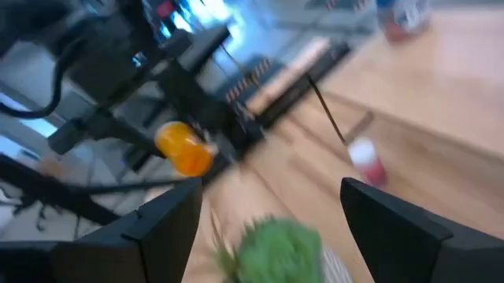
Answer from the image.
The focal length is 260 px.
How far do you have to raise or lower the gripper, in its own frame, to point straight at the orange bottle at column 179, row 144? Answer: Down 4.5 cm
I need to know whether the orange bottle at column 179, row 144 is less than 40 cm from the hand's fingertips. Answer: Yes
